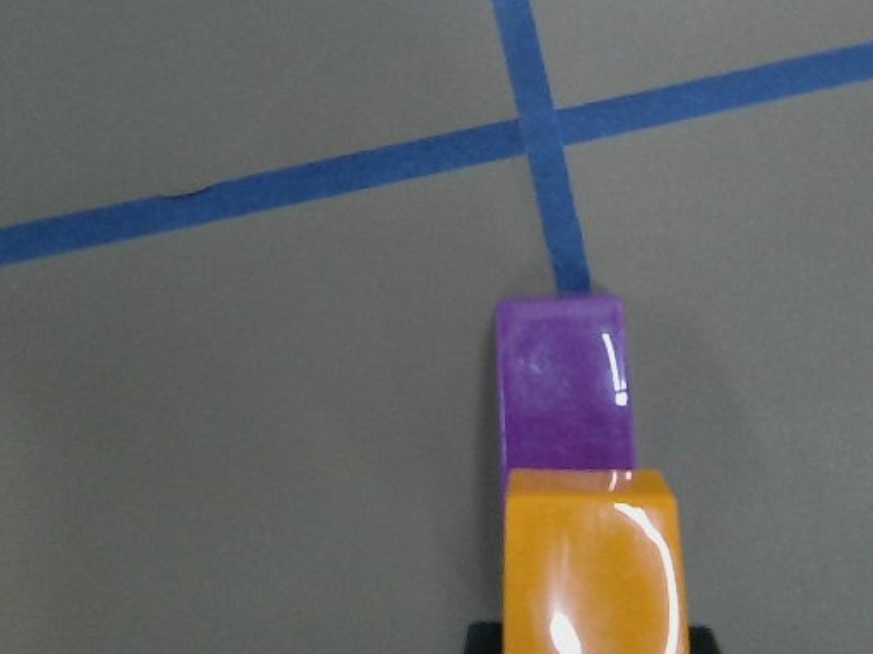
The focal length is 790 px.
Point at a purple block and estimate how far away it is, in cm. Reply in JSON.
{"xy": [562, 380], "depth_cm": 18.9}
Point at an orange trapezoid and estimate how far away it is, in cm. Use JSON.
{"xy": [591, 560], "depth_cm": 14.6}
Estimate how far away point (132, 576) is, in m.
0.215
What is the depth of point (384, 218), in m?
0.214
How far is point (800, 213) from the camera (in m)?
0.215
